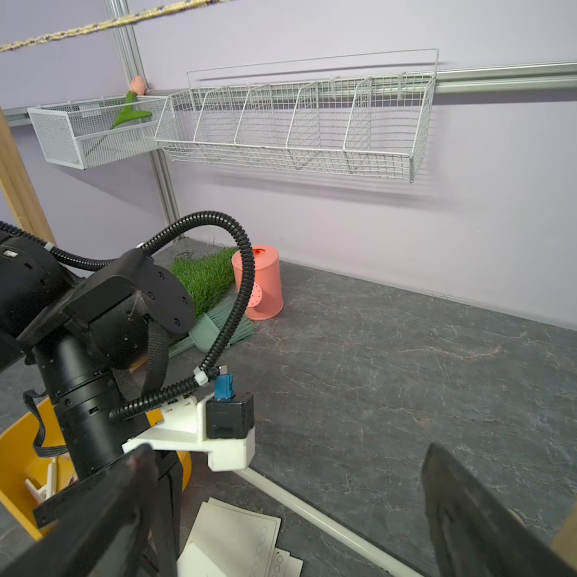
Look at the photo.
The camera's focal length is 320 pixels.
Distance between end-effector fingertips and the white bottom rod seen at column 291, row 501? 13.9 in.
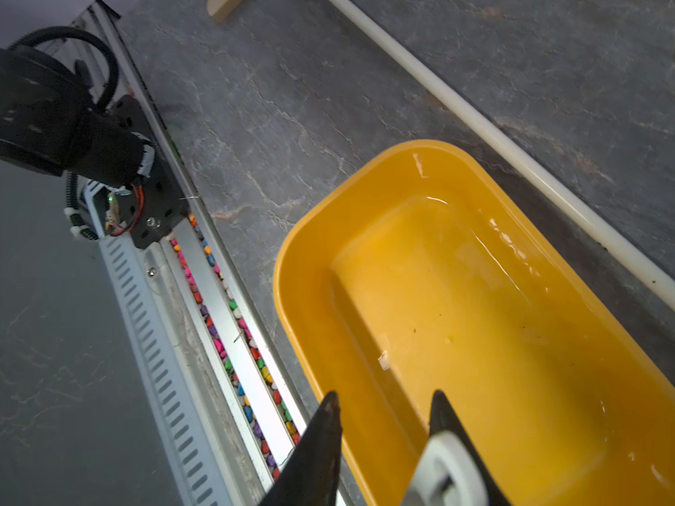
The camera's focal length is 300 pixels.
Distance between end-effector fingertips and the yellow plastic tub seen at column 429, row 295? 6.2 in.
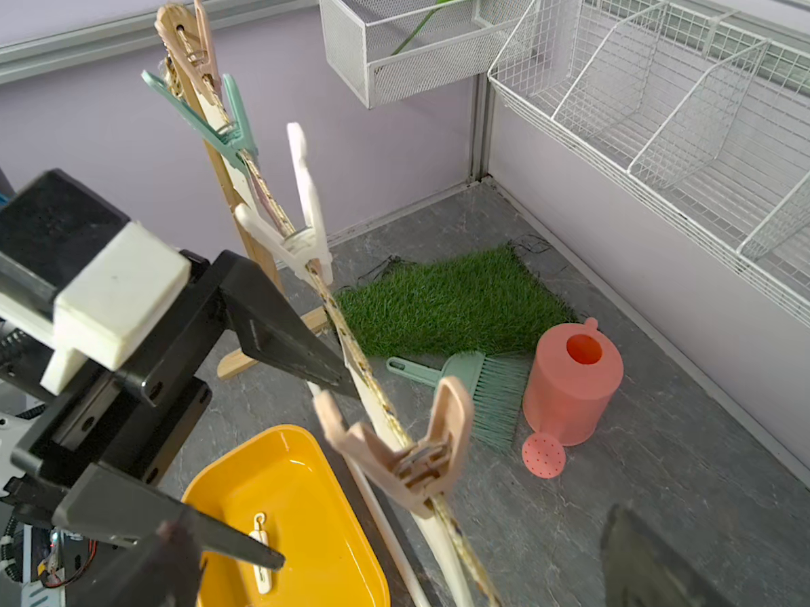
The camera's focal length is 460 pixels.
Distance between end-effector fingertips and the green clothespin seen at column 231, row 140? 9.2 in.
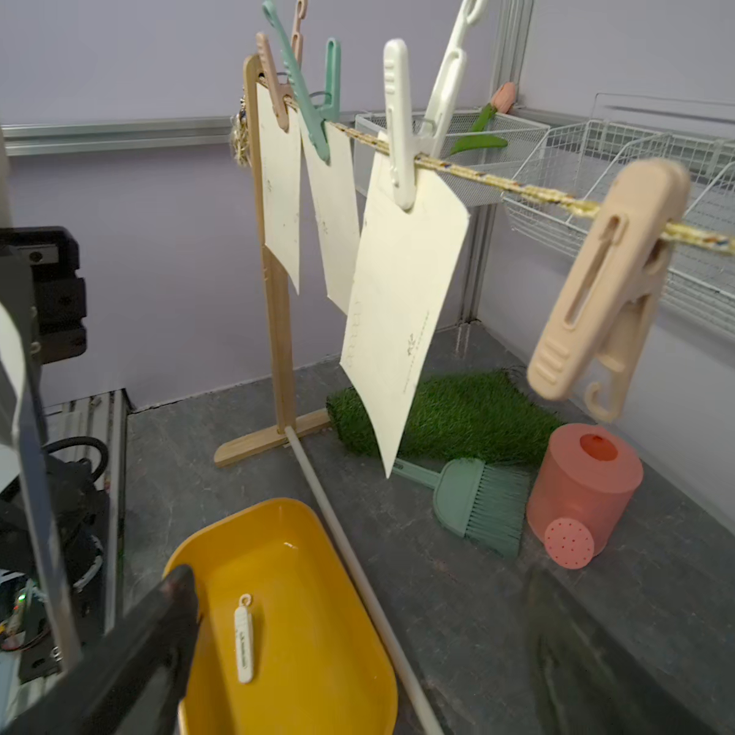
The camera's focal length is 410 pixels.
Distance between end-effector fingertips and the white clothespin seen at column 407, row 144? 6.4 in.
